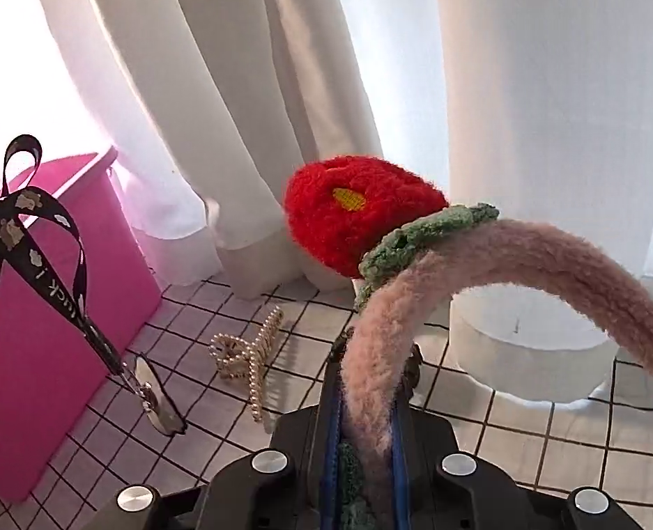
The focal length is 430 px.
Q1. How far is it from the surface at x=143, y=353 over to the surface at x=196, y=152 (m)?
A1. 0.216

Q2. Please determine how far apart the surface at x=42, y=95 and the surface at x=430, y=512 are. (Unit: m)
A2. 0.615

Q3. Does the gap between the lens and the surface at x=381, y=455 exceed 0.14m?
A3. No.

